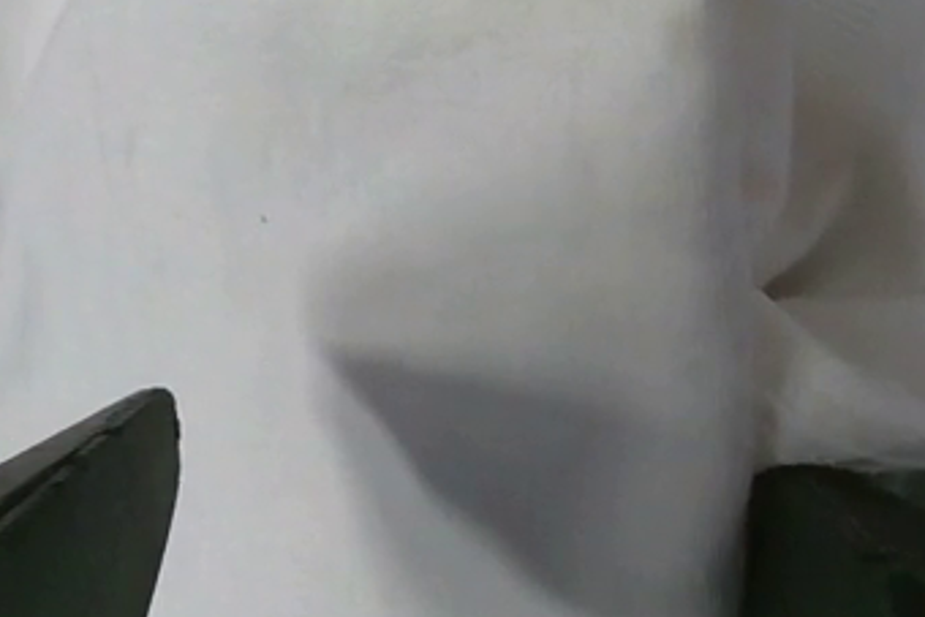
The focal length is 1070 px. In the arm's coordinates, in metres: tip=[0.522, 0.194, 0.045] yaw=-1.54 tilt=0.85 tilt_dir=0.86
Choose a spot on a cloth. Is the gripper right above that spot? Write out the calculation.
Cloth: pixel (523, 199)
Spot straight below the gripper: (438, 414)
Error right in the picture: about 0.020 m
Error up in the picture: about 0.035 m
Picture right, in the arm's axes = (cos(yaw), sin(yaw)) = (cos(-1.54), sin(-1.54)) = (0.031, -1.000)
Picture up, in the arm's axes = (-sin(yaw), cos(yaw)) = (1.000, 0.031)
Move = error right * picture right + error up * picture up = 0.020 * (0.031, -1.000) + 0.035 * (1.000, 0.031) = (0.036, -0.019) m
Goal = tip + move = (0.522, 0.194) + (0.036, -0.019) = (0.558, 0.175) m
Length of the move = sqrt(0.036^2 + (-0.019)^2) = 0.041 m
Lined up (within 0.02 m)? 0.041 >= 0.02, so no
